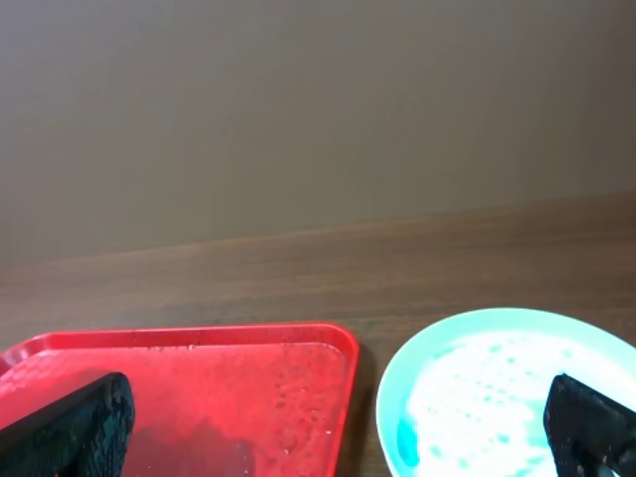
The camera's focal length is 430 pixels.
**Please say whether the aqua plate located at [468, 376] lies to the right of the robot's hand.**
yes

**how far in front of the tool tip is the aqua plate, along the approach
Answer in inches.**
7 in

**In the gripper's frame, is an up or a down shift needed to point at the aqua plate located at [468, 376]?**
down

